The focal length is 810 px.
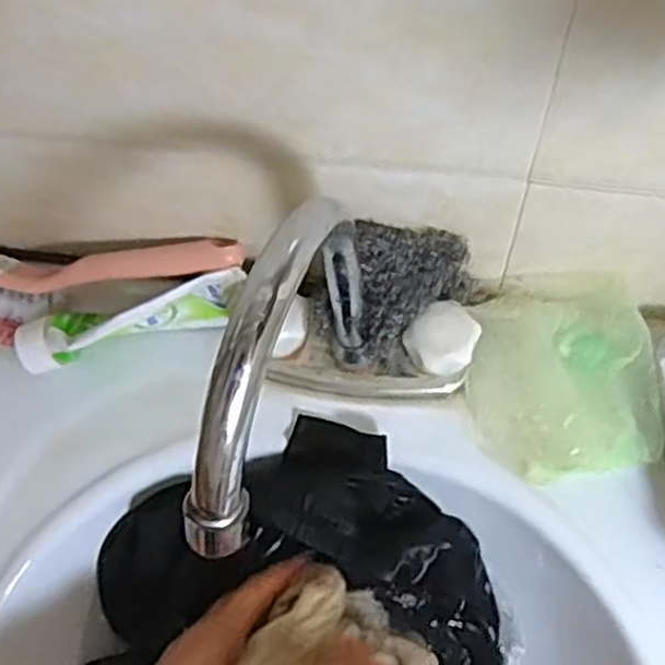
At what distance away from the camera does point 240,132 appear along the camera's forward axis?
38.9 centimetres

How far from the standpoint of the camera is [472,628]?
52.4 centimetres

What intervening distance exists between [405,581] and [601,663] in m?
0.126

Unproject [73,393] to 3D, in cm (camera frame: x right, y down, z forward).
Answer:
(-16.5, 3.9, 52.9)

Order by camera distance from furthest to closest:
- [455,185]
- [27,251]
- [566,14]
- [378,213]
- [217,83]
[27,251] > [378,213] > [455,185] > [217,83] > [566,14]

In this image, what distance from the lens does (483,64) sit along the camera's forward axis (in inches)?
12.30

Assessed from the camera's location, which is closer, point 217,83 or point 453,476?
point 217,83

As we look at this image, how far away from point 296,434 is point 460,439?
10.1 centimetres

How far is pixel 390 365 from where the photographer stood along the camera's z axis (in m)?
0.488

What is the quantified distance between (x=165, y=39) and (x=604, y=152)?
0.194m

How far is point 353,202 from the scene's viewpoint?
1.421 feet

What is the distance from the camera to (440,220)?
1.433ft

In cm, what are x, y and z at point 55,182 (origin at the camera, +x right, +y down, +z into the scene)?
(-15.9, -8.6, 47.1)

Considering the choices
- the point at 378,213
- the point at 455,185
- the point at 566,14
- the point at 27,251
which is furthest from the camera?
the point at 27,251

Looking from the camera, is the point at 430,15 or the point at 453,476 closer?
the point at 430,15

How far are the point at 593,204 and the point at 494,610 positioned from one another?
0.279 m

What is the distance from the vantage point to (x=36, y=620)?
50.1 centimetres

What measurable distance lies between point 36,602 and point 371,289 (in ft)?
0.904

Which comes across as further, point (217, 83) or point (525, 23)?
point (217, 83)

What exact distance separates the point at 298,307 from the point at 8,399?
20.6 centimetres

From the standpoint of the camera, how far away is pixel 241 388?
28.1 cm

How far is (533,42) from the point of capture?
296 mm

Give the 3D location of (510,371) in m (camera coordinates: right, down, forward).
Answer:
(0.109, 0.024, 0.494)
